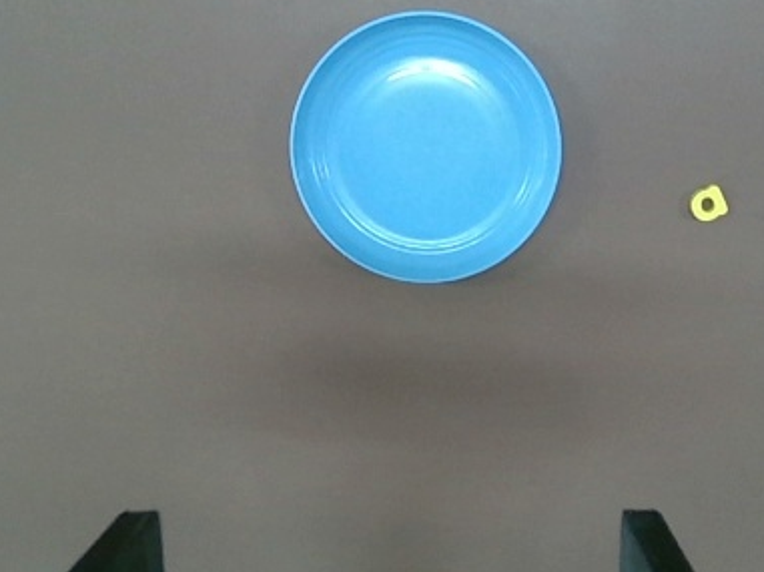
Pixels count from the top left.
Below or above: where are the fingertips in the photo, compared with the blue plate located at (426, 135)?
below
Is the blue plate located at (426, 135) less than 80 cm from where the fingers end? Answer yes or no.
yes
